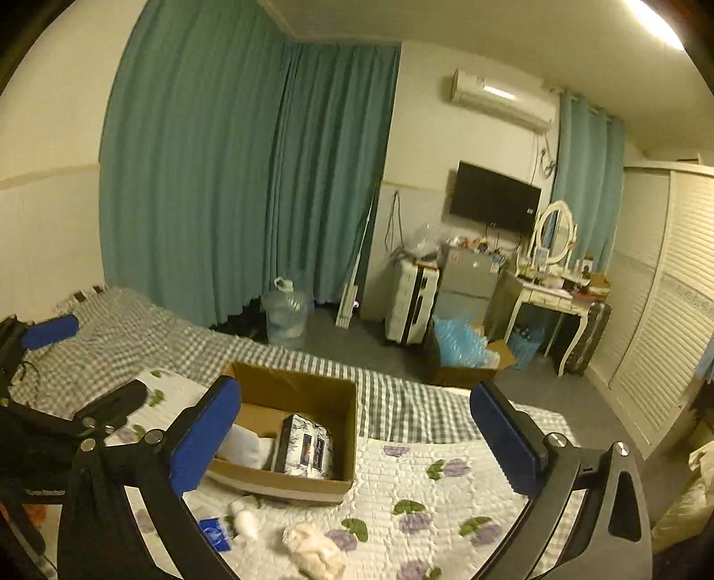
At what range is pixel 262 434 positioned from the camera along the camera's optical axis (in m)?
0.42

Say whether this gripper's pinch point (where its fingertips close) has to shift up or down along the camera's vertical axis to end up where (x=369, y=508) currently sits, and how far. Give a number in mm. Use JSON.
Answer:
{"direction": "down", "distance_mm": 286}

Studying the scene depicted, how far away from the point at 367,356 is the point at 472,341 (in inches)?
28.79

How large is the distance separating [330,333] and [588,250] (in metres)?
2.41

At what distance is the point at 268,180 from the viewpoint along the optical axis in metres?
2.03

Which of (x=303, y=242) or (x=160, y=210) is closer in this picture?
(x=160, y=210)

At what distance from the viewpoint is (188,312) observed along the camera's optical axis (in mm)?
1429

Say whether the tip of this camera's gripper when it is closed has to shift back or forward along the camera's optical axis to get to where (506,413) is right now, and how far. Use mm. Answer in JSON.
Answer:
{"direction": "back", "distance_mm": 51}

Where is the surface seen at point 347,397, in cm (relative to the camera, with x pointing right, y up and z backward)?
(-1.5, -16.9, -45.2)

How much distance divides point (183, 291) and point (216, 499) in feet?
4.43

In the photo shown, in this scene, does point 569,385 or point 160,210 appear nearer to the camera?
point 160,210

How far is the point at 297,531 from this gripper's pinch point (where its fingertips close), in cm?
31.0

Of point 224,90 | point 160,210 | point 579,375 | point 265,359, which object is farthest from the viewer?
point 579,375

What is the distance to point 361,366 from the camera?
177.7 cm

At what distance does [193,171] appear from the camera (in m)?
1.18

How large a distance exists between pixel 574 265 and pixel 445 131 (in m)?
1.57

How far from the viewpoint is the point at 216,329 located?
1.75 m

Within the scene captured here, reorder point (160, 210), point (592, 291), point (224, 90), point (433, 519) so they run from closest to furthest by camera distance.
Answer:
point (433, 519) → point (160, 210) → point (224, 90) → point (592, 291)

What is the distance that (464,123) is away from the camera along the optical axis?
1.71 meters

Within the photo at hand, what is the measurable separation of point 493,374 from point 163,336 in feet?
5.48

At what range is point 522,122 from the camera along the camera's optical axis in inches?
62.53

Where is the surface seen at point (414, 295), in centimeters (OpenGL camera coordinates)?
(38.9, 2.5, -182.7)

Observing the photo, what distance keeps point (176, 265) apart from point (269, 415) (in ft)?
3.94

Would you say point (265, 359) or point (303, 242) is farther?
point (303, 242)

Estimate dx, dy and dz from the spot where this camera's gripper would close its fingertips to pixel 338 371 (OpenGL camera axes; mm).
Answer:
(-43, -127, -479)

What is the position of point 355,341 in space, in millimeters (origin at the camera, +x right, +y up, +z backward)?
(-11, -316, -2047)

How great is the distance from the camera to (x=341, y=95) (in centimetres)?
180.7
